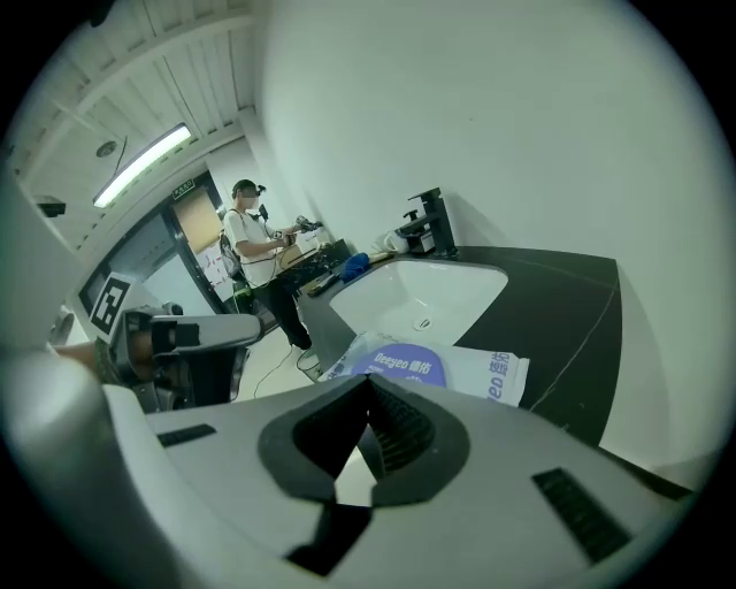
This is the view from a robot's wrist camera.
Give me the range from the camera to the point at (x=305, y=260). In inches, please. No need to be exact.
41
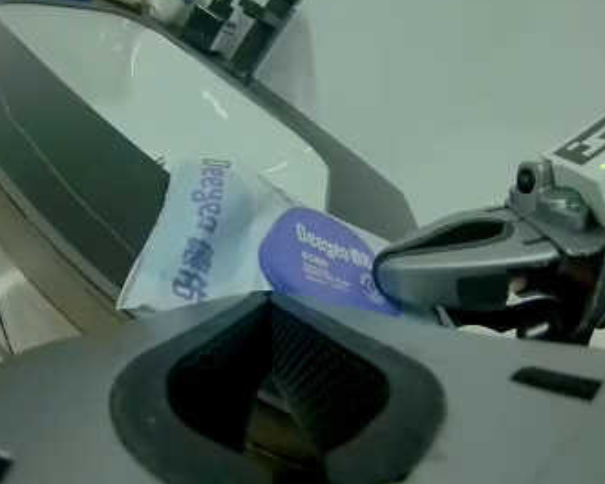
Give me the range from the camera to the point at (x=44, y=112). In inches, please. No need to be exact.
4
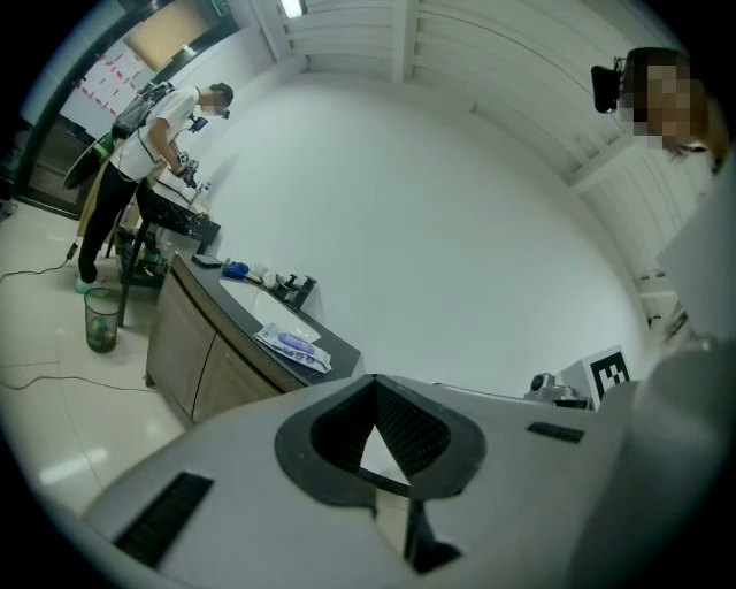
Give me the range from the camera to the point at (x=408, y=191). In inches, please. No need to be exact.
34
